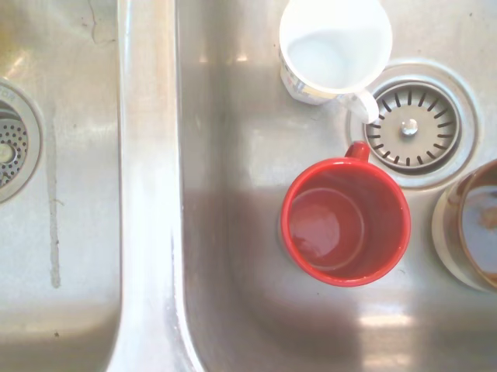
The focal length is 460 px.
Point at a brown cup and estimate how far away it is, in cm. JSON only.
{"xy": [474, 225], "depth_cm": 42.1}
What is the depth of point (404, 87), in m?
0.435
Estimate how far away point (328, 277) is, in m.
0.330
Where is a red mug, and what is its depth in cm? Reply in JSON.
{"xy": [345, 222], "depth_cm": 42.2}
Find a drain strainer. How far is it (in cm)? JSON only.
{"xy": [409, 127], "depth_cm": 43.3}
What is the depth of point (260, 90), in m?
0.431
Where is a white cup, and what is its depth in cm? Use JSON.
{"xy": [335, 46], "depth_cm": 41.3}
